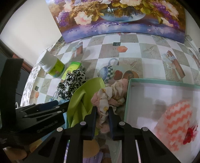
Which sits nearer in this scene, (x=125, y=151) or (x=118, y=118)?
(x=125, y=151)

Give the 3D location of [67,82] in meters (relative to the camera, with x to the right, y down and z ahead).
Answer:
(-0.071, -0.012, 0.151)

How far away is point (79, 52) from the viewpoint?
10.20 inches

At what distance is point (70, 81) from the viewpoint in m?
0.15

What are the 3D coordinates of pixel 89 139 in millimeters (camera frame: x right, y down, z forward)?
(-12, 51, 64)

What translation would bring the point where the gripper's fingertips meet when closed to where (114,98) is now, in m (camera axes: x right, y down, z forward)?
(0.023, -0.018, 0.004)

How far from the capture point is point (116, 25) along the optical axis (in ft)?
0.71

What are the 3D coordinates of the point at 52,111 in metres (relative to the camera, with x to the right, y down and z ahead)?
(-0.076, 0.036, 0.100)

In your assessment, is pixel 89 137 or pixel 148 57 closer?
pixel 89 137

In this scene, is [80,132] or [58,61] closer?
[80,132]

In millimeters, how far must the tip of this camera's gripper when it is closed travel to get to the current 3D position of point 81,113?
43

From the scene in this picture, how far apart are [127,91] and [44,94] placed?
294 millimetres

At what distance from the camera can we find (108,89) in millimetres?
132

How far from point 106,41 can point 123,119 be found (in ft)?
0.81

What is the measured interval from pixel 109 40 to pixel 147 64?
0.527 ft

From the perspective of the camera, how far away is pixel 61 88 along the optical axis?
0.16 metres

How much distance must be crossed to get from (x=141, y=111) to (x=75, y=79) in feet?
0.49

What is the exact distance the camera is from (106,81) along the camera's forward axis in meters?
0.18

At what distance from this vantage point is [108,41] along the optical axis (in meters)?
0.23

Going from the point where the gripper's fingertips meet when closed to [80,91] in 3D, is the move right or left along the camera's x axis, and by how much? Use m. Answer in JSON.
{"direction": "left", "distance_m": 0.044}

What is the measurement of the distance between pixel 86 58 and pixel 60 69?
0.09 metres

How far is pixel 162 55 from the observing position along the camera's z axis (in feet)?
0.50

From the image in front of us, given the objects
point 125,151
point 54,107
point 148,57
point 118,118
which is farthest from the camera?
point 148,57

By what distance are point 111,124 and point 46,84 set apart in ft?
0.98

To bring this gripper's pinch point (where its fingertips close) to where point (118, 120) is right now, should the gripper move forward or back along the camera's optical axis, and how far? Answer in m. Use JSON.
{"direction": "back", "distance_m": 0.044}

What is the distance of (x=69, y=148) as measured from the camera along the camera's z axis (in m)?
0.04

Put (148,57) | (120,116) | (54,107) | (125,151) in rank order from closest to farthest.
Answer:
(125,151) → (54,107) → (120,116) → (148,57)
